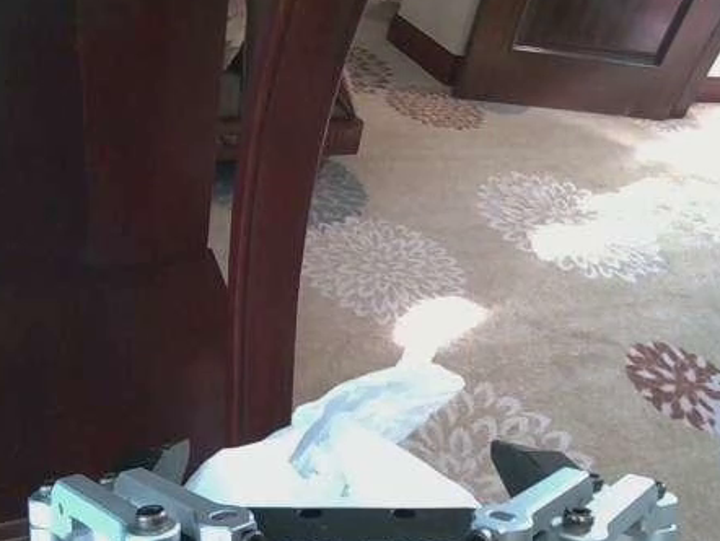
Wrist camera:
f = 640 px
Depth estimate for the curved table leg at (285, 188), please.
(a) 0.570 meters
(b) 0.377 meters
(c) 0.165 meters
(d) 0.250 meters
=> (a) 0.570 meters
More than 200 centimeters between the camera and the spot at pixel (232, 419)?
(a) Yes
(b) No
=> (b) No
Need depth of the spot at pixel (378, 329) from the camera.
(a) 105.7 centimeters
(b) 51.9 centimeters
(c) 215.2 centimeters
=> (a) 105.7 centimeters
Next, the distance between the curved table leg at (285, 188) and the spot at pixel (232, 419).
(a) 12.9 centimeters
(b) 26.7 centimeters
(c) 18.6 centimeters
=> (b) 26.7 centimeters
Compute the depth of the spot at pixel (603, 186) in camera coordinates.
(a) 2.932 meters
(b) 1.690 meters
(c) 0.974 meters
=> (b) 1.690 meters
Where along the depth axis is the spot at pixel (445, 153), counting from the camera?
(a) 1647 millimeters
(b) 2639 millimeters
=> (a) 1647 millimeters
